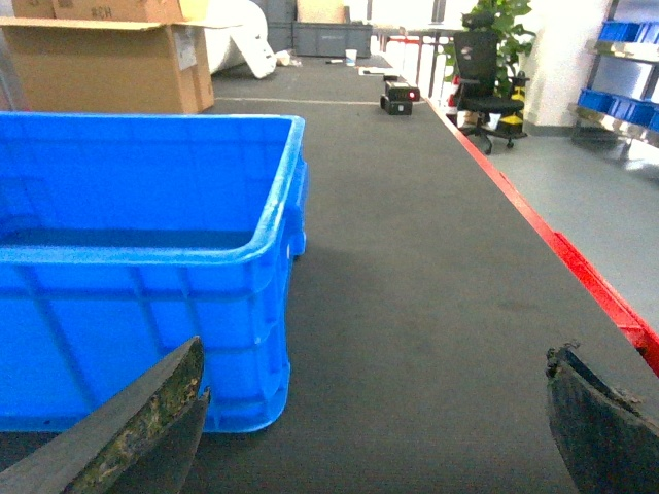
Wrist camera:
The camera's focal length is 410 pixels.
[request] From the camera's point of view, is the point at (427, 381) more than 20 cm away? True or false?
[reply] True.
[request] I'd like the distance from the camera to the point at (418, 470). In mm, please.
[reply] Around 304 mm.
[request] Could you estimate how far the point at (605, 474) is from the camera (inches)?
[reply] The depth is 3.1 in.
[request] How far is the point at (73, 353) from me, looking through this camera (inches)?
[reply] Its depth is about 10.3 in.
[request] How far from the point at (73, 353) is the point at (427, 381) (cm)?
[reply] Somewhere around 27.6 cm.
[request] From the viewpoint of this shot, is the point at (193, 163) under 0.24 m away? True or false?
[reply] False.
